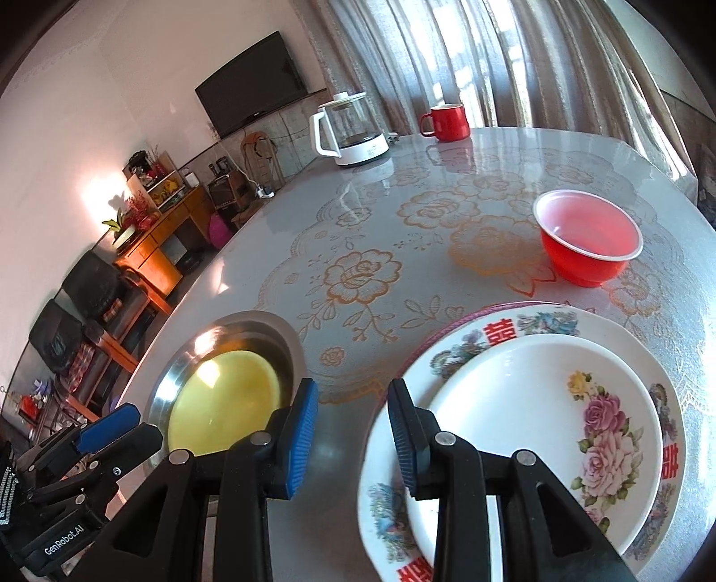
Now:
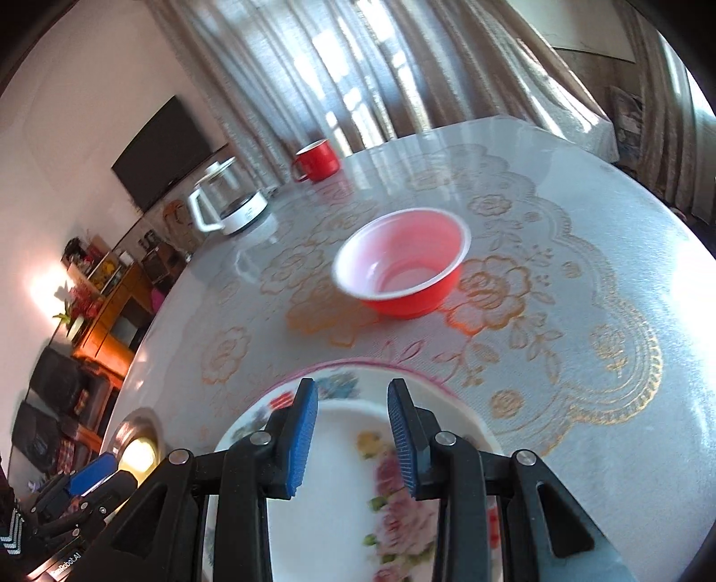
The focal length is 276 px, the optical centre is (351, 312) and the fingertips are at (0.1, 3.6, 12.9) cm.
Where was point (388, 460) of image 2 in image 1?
[595, 402]
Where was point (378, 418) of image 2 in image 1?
[605, 358]
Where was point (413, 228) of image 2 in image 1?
[590, 209]
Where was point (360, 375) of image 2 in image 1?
[579, 318]
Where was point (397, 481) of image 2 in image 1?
[602, 423]
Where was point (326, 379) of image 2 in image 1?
[547, 314]
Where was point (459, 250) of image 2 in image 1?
[637, 241]
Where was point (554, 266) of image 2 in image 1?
[675, 284]
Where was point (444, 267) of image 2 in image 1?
[626, 250]
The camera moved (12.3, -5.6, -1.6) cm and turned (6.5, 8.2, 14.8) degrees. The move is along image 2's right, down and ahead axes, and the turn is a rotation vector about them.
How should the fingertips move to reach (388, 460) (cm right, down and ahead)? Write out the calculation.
Same point in image 1: (595, 402)
Lens distortion: too large to triangulate
Depth ≈ 14.5 cm
Right of the camera ≈ 2.1 cm
Down from the camera ≈ 8.7 cm
From the fingertips = (right, down, depth) − fingertips = (2.1, 8.7, 14.5) − (0.1, 3.6, 12.9) = (2.0, 5.1, 1.6) cm
Between the fingers? no
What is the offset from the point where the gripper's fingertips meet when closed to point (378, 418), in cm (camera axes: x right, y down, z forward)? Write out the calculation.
Same point in image 1: (605, 358)
Lens distortion: too large to triangulate
Depth ≈ 15.4 cm
Right of the camera ≈ 1.6 cm
Down from the camera ≈ 6.3 cm
From the fingertips = (right, down, depth) − fingertips = (1.6, 6.3, 15.4) − (0.1, 3.6, 12.9) = (1.5, 2.7, 2.5) cm
Between the fingers? no
